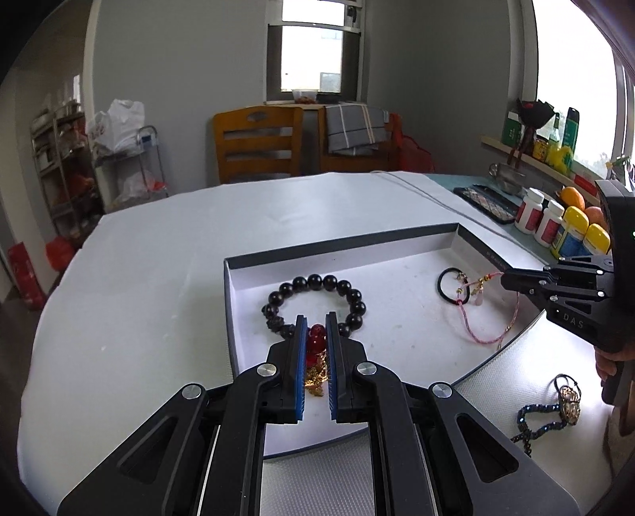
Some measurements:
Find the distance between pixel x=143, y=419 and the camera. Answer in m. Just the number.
0.121
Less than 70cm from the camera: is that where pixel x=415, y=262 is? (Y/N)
Y.
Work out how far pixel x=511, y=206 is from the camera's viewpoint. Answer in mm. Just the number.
466
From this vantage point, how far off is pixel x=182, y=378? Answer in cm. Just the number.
15.7
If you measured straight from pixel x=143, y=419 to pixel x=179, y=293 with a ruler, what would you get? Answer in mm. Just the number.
140
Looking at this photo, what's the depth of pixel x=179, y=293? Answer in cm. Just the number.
23.1
